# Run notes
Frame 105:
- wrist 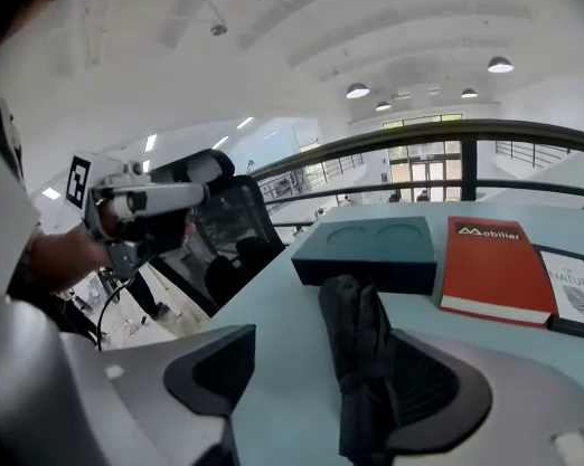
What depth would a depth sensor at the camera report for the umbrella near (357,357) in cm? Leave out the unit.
10.8
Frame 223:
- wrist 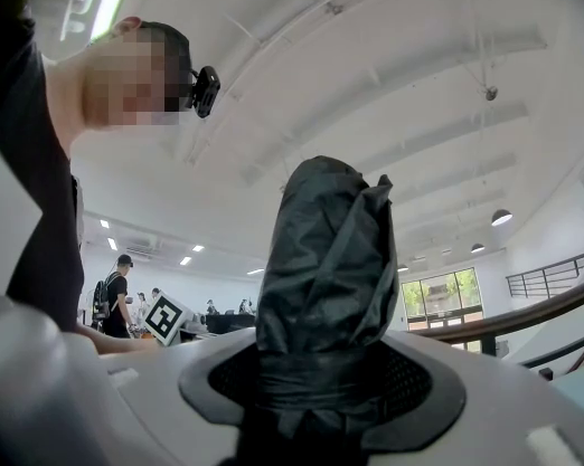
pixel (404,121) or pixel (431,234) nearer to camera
pixel (404,121)
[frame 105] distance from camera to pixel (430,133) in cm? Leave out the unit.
42.7
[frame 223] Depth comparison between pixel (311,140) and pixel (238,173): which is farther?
pixel (238,173)
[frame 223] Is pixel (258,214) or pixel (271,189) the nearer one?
pixel (271,189)
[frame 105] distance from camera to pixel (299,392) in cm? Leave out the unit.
15.3
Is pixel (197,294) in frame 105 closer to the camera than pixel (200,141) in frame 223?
Yes
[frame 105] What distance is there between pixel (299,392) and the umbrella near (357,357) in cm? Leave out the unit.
11.2
